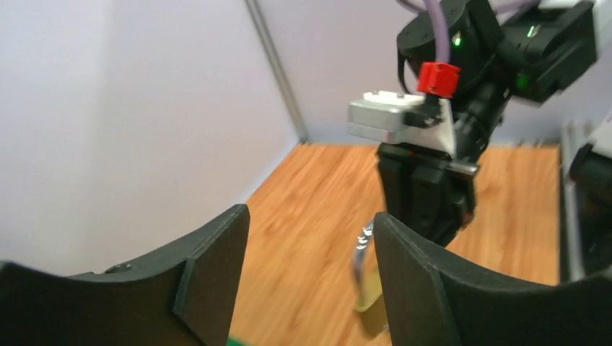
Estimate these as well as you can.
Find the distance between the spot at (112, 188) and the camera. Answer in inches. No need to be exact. Somewhere near 24 in.
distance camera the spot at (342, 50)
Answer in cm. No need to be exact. The depth is 85 cm.
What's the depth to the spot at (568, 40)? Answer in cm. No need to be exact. It's about 25 cm away.
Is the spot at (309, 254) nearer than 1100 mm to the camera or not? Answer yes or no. Yes.
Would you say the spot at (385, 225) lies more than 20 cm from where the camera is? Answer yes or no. No.
